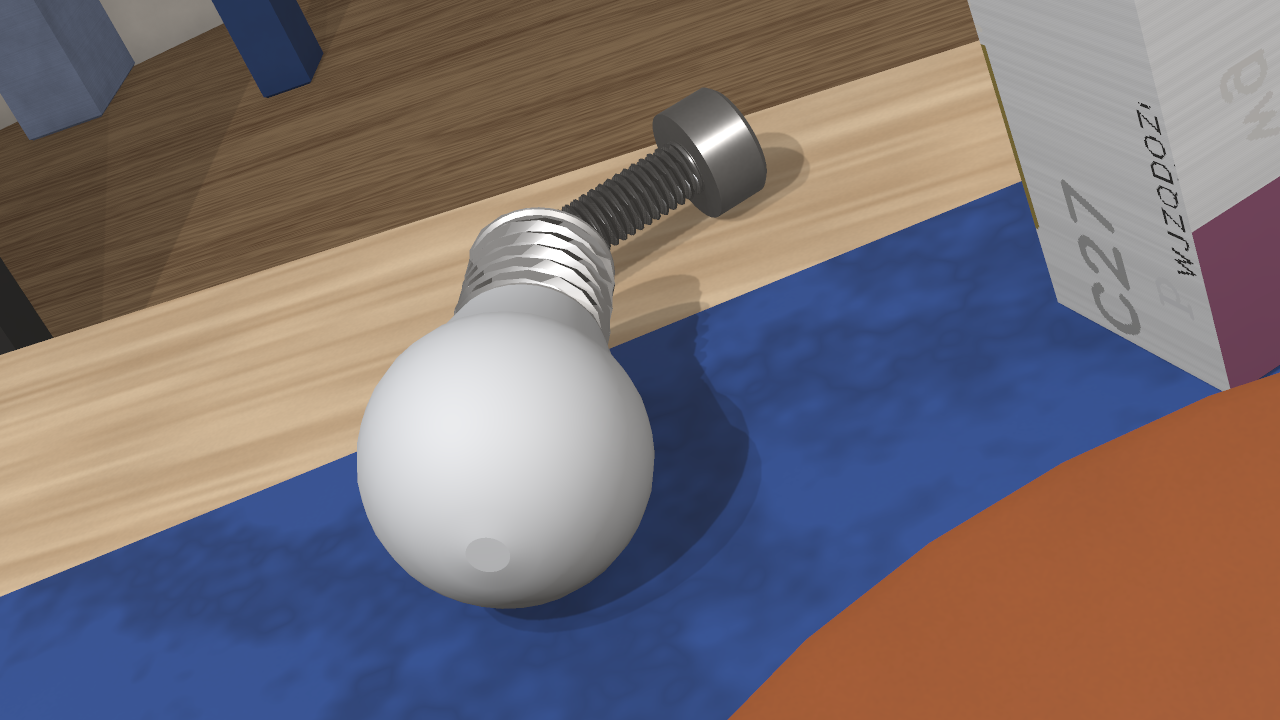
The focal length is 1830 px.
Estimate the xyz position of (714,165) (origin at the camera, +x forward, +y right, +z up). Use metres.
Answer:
(0.341, 0.014, 0.036)

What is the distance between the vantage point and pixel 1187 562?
211 mm

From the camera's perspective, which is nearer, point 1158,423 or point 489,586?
point 1158,423

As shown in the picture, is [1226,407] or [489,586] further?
[489,586]

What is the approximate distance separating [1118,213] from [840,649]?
0.269 ft

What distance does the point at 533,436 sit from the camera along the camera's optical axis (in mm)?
249

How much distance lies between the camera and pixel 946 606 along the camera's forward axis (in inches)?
8.39

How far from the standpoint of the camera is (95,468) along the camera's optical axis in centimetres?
36.5

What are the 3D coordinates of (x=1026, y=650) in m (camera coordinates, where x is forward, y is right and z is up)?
(0.209, 0.044, -0.033)

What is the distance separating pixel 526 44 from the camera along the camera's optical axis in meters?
2.197

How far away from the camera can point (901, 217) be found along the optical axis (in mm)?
329

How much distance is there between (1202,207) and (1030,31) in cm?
3.4

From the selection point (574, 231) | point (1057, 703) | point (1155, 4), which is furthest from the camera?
point (574, 231)

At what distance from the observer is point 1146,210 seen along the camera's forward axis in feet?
0.814

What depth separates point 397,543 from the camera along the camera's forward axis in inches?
10.17

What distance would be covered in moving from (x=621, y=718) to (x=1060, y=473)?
0.070m

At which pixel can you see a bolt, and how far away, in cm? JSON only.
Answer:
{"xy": [681, 167], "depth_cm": 34.5}
